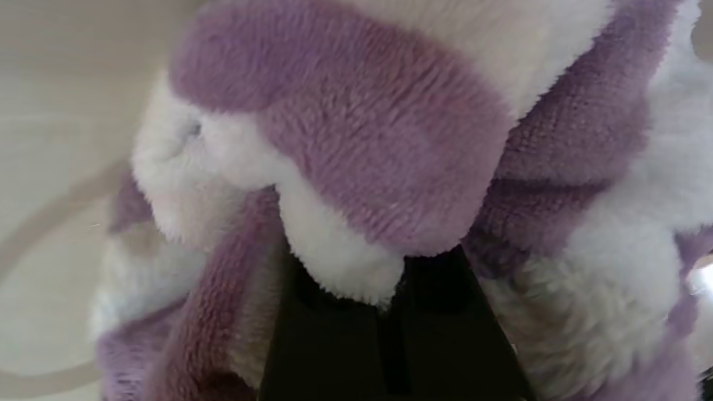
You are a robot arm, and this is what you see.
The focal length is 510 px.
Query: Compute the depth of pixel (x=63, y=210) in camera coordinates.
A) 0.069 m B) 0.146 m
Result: B
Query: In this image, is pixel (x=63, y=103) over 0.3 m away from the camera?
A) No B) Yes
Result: A
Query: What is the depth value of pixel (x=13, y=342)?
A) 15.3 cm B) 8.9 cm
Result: A
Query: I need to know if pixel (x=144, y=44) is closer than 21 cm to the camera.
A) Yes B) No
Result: A
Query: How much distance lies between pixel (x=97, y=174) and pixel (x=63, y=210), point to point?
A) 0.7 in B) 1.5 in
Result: A
